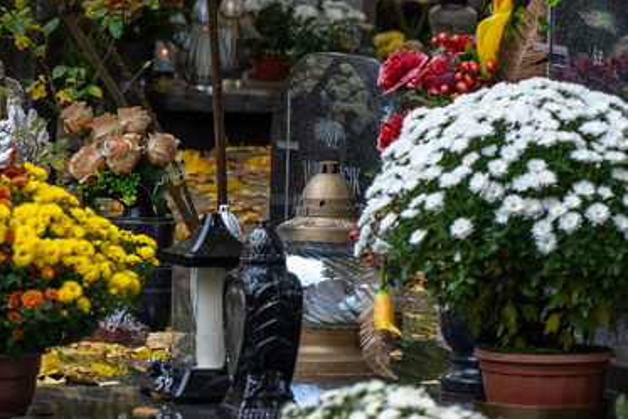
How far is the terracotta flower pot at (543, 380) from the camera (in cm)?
849.2
